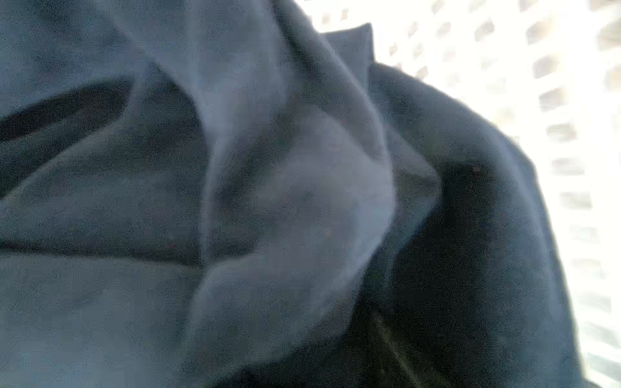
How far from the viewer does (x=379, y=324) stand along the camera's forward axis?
82 mm

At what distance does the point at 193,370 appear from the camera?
0.214 ft
